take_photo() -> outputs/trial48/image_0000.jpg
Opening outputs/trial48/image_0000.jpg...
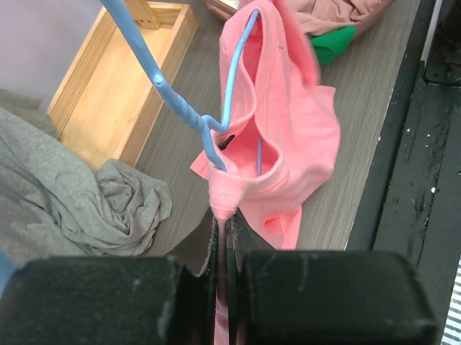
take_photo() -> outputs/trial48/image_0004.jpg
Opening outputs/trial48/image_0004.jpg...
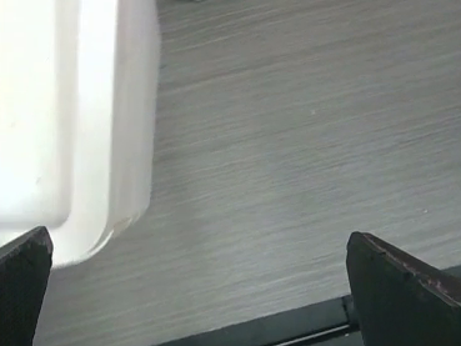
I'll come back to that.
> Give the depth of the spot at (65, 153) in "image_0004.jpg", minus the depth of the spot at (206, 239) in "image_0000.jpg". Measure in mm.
111 mm
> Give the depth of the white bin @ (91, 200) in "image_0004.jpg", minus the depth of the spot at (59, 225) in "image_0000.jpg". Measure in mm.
-293 mm
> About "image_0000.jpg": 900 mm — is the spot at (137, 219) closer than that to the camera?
Yes
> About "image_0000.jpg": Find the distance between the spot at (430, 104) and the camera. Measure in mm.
About 446 mm
